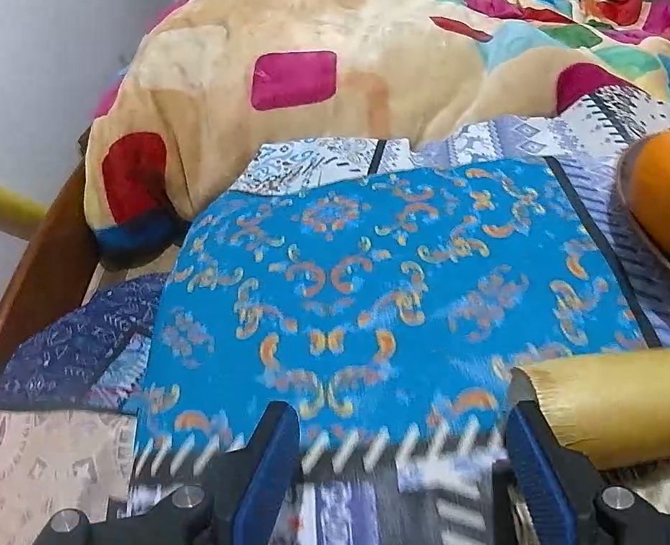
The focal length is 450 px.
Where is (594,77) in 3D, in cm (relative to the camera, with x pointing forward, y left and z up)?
(34.1, -23.8, 19.2)

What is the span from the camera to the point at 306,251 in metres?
0.209

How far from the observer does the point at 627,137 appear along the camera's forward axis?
0.302m

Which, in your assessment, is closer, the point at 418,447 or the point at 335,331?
the point at 418,447

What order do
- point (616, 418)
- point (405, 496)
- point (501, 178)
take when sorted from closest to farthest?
point (616, 418)
point (405, 496)
point (501, 178)

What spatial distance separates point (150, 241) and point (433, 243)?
1.356ft

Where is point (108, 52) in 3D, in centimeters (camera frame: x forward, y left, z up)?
(153.9, 98.9, 92.4)

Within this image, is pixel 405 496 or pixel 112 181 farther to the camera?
pixel 112 181

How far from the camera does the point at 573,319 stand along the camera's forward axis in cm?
15.7

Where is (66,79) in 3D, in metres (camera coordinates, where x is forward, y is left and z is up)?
(1.265, 0.983, 0.684)

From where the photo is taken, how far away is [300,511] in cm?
12.3

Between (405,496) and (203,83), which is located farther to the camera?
(203,83)

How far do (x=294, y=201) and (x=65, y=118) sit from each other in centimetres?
149.6

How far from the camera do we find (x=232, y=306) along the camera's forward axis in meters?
0.192

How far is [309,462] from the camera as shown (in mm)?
135

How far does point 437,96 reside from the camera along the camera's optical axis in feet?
1.332

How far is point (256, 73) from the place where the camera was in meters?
0.449

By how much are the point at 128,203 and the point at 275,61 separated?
0.234 meters

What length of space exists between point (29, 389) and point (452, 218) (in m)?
0.338

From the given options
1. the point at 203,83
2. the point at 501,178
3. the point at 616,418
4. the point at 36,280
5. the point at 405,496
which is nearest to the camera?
the point at 616,418

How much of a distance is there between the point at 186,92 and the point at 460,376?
1.541ft

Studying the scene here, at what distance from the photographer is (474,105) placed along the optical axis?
386 mm

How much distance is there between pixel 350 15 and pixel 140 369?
0.529m
